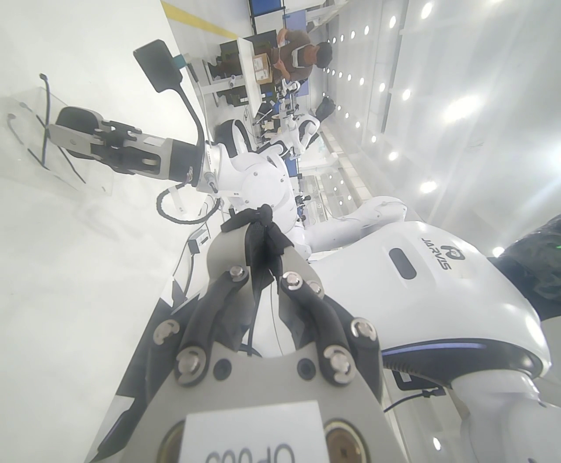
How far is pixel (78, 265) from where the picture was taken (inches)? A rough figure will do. The camera is 10 in from pixel (78, 265).
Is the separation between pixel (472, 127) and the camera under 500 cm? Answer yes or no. yes
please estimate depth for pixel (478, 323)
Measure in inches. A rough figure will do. 11 in or so.
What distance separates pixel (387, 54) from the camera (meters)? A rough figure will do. Depth: 4.40 m.
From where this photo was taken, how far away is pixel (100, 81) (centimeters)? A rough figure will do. It's about 33 cm away.
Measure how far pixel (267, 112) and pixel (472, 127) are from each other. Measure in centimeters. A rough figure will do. approx 318 cm
